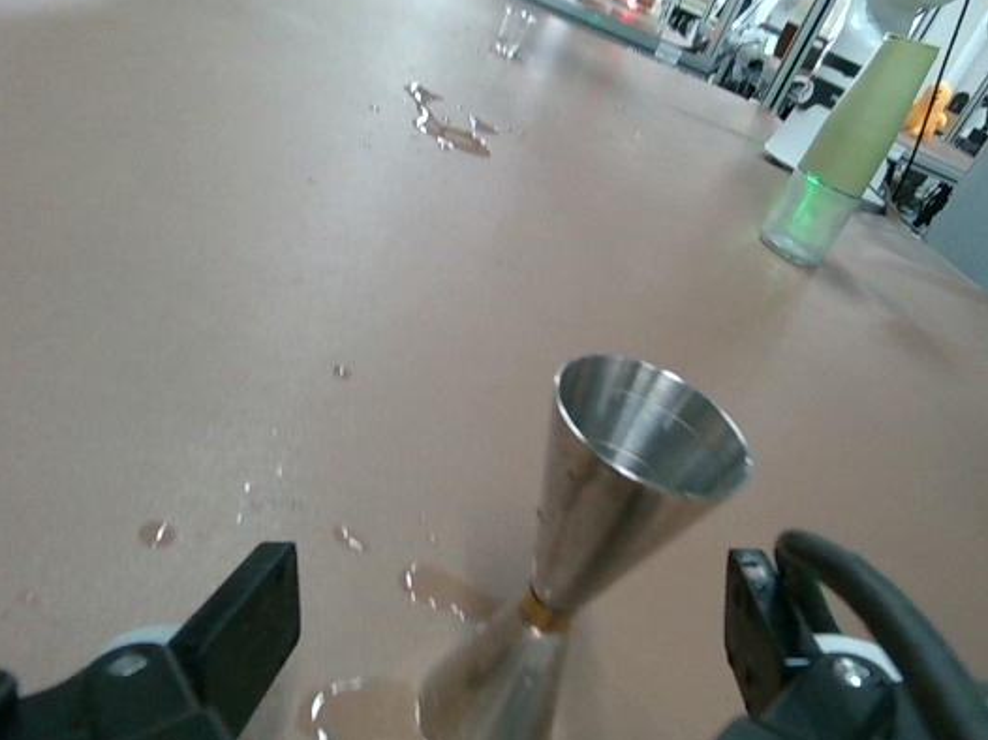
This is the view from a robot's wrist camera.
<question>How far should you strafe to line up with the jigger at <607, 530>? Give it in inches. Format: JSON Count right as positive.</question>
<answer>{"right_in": 0.8}</answer>
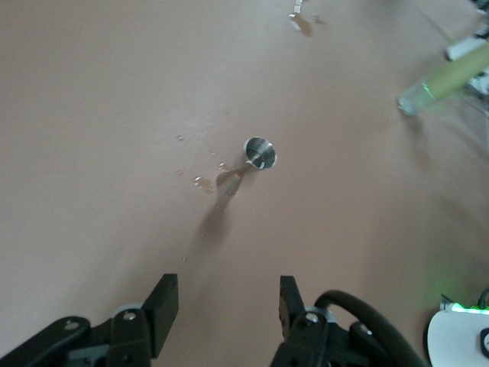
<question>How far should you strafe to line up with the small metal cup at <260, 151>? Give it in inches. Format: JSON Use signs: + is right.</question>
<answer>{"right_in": 1.1}</answer>
